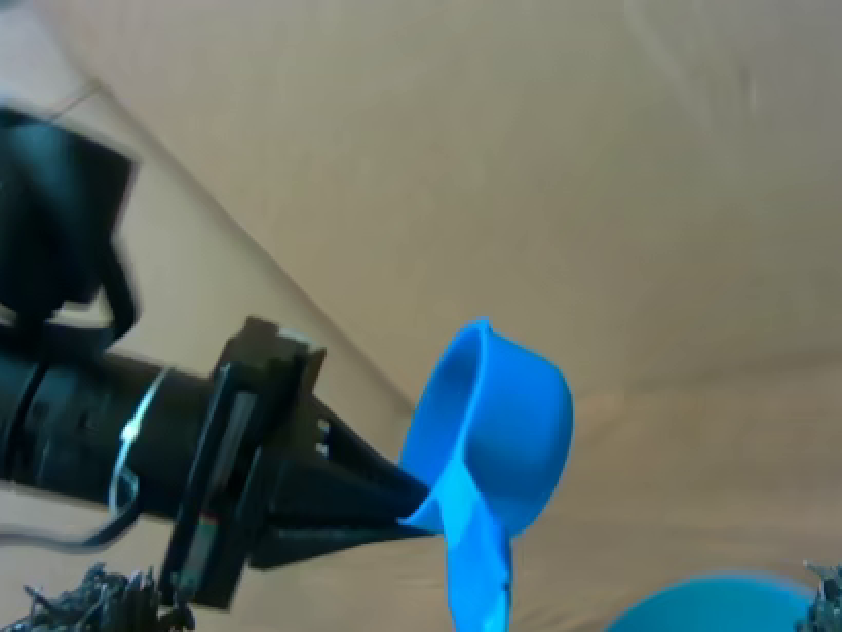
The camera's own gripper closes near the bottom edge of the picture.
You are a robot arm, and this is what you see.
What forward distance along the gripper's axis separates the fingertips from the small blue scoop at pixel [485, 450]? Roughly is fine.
about 129 mm
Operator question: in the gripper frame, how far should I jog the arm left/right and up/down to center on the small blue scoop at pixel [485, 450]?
left by 1 mm and down by 53 mm
